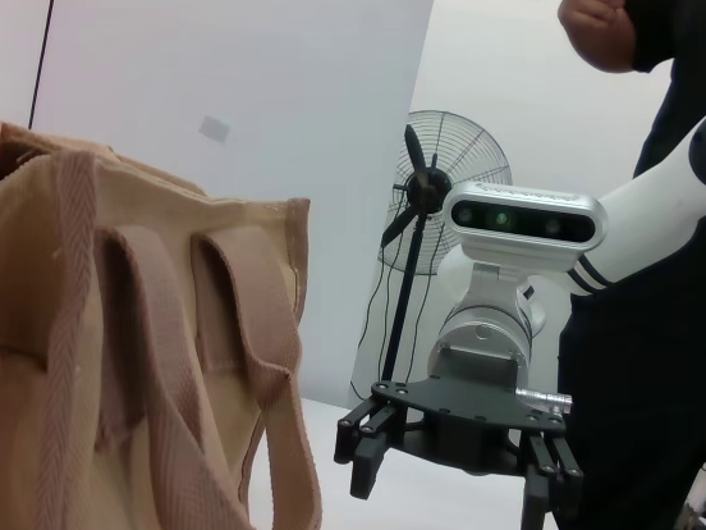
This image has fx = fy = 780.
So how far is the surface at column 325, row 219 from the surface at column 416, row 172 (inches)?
It comes to 70.9 inches.
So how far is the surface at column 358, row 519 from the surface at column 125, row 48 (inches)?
It comes to 22.1 inches.
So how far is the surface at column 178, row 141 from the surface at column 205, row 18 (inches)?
It comes to 5.4 inches.
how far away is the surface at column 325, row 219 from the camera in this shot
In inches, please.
I'd say 34.2 inches.
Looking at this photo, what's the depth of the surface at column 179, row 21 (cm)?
Roughly 85.2 centimetres from the viewpoint.
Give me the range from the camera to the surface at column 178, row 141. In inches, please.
It's about 34.1 inches away.
